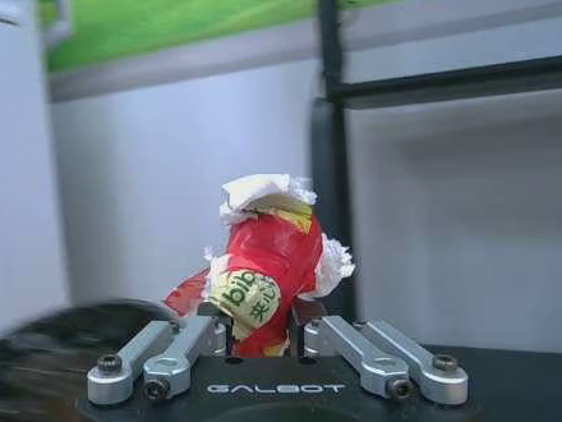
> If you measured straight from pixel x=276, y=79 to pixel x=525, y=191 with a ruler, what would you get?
Approx. 55.1 centimetres.
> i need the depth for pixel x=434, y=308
Approx. 106.4 centimetres.
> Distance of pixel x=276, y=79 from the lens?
Approx. 111.8 centimetres.
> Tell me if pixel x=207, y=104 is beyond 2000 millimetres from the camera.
Nope.
